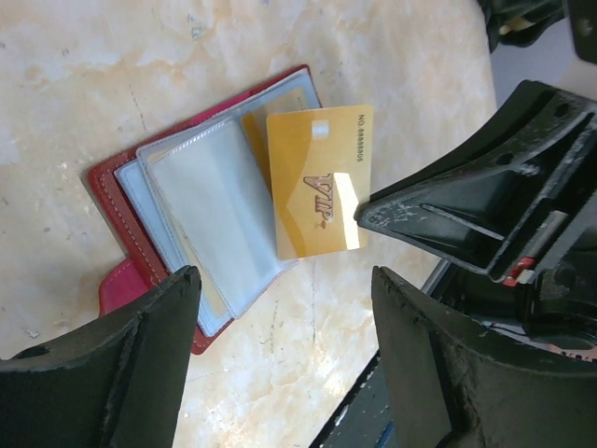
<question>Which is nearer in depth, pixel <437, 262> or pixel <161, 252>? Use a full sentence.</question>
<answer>Of pixel <437, 262> and pixel <161, 252>, the lower depth value goes to pixel <161, 252>.</answer>
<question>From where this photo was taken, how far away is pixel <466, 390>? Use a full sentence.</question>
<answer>The range from the camera to pixel <466, 390> is 7.3cm.</answer>
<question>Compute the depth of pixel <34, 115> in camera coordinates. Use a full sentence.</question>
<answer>In this image, the depth of pixel <34, 115> is roughly 15.0cm.</answer>
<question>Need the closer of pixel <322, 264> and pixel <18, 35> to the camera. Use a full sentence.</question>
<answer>Between pixel <18, 35> and pixel <322, 264>, the nearer to the camera turns out to be pixel <18, 35>.</answer>
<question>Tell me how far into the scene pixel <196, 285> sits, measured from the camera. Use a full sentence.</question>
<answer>From the viewpoint of this photo, pixel <196, 285> is 14.4cm away.</answer>
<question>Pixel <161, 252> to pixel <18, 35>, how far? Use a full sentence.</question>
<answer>Going straight from pixel <161, 252> to pixel <18, 35> covers 10.0cm.</answer>
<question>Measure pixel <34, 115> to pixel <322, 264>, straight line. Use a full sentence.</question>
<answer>The distance separating pixel <34, 115> and pixel <322, 264> is roughly 18.9cm.</answer>
